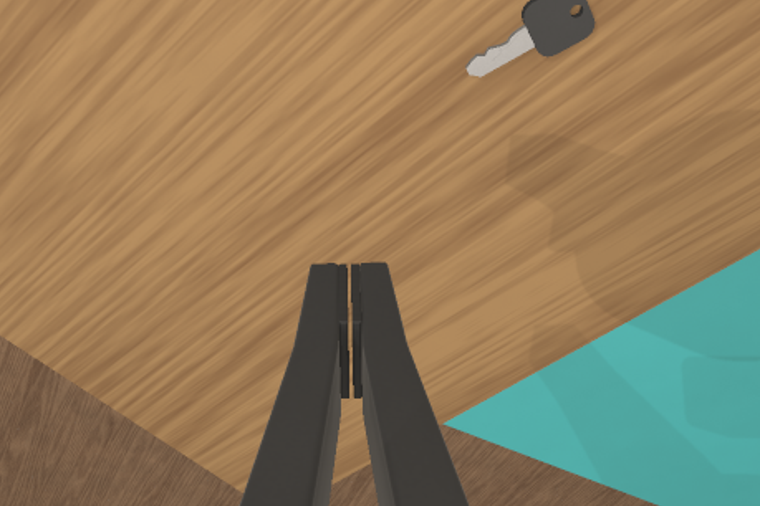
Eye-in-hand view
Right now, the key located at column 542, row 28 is 0.133 metres from the gripper tips.
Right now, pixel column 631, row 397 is 0.235 metres from the gripper tips.
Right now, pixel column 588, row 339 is 0.198 metres from the gripper tips.
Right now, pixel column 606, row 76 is 0.148 metres from the gripper tips.
